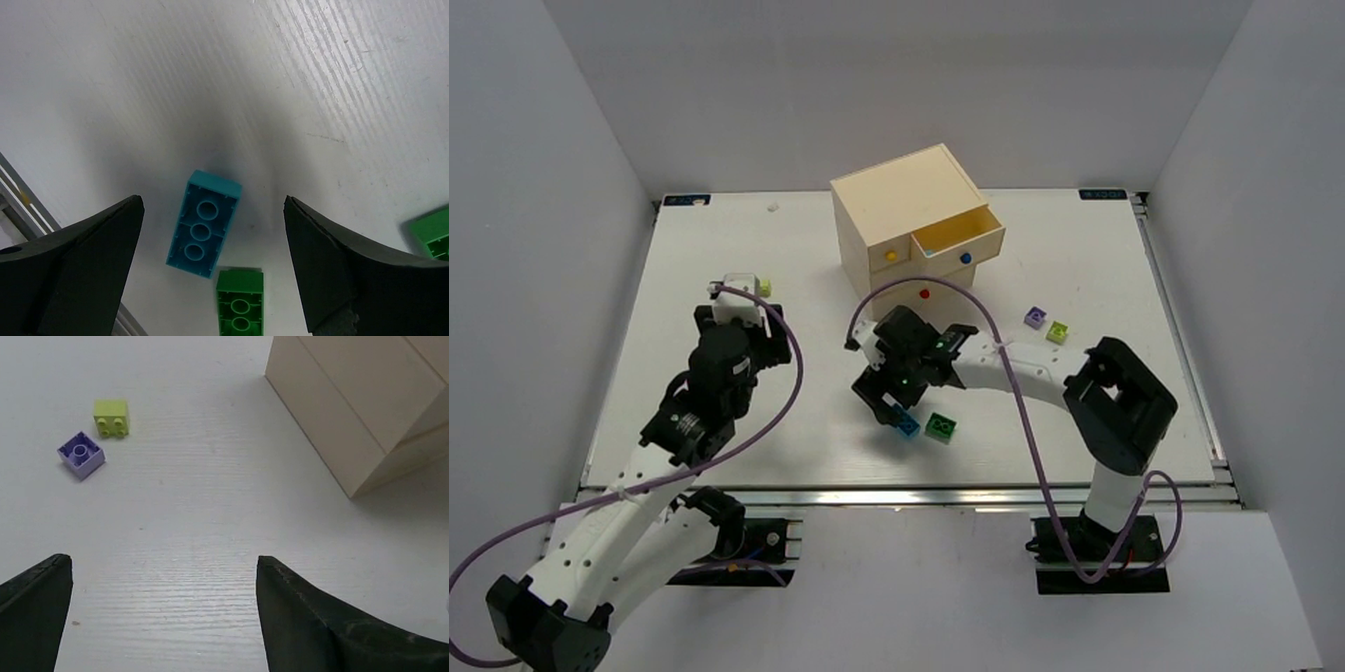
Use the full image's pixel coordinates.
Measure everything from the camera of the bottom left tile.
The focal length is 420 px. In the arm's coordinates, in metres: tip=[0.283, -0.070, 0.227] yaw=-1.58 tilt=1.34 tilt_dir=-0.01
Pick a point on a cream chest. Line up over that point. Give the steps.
Cream chest: pixel (375, 366)
Spot straight below the gripper: (165, 651)
Gap right in the picture ≈ 0.145 m
Gap up in the picture ≈ 0.173 m
Picture right, in the arm's axes = (cos(yaw), sin(yaw)) = (cos(-1.58), sin(-1.58)) = (-0.009, -1.000)
Picture up, in the arm's axes = (-sin(yaw), cos(yaw)) = (1.000, -0.009)
Move = gap right × picture right + gap up × picture up = 0.145 × (-0.009, -1.000) + 0.173 × (1.000, -0.009) = (0.172, -0.147) m
New position = tip + move = (0.283, -0.070) + (0.172, -0.147) = (0.455, -0.217) m
Length of the move = √(0.172² + (-0.147)²) = 0.226 m
Lined up before the move (within 0.02 m)? 0.226 ≥ 0.02, so no
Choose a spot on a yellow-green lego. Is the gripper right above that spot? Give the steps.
Yellow-green lego: pixel (111, 418)
Spot straight below the gripper: (165, 651)
Gap right in the picture ≈ -0.057 m
Gap up in the picture ≈ 0.216 m
Picture right, in the arm's axes = (cos(yaw), sin(yaw)) = (cos(-1.58), sin(-1.58)) = (-0.009, -1.000)
Picture up, in the arm's axes = (-sin(yaw), cos(yaw)) = (1.000, -0.009)
Move = gap right × picture right + gap up × picture up = -0.057 × (-0.009, -1.000) + 0.216 × (1.000, -0.009) = (0.217, 0.055) m
New position = tip + move = (0.283, -0.070) + (0.217, 0.055) = (0.500, -0.015) m
Length of the move = √(0.217² + 0.055²) = 0.224 m
Lined up (within 0.02 m)? 0.224 ≥ 0.02, so no
